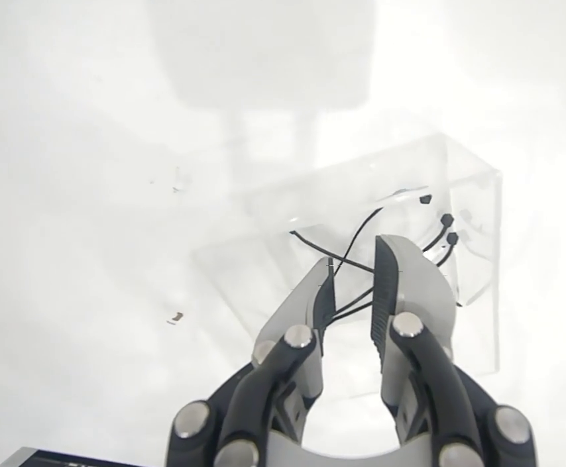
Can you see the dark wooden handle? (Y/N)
N
Pixel [63, 170] and pixel [71, 265]: which is further from the camera?
Pixel [71, 265]
What is the depth value of pixel [356, 85]? Report lengths in centimeters.
10.5 cm
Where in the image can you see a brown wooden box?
There isn't a brown wooden box in this view.
